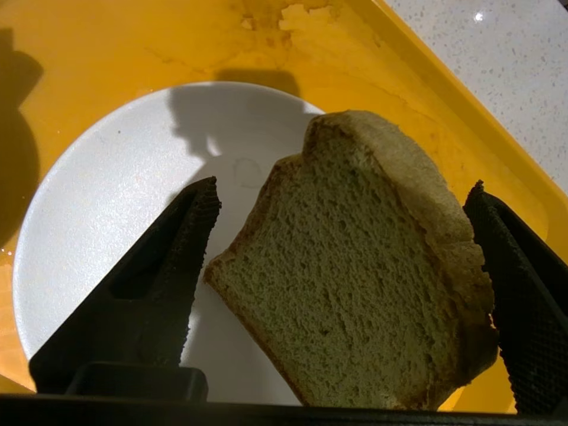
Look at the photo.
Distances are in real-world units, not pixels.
1. need distance the spot at pixel (307,206) to the spot at pixel (538,126)
26.2 cm
2. Please tell me the depth of the spot at pixel (477,173) as seen from the camera.
26.6 cm
3. For this image, is the camera closer to the spot at pixel (307,206) or not, when compared with the spot at pixel (491,164)? Write 1 for yes and 0 for no.
1
4. How far into the scene is the spot at pixel (400,102), counting from the camera?
24.9 cm
5. So how far is the spot at pixel (303,26) from the spot at pixel (491,164)?
16.3 cm
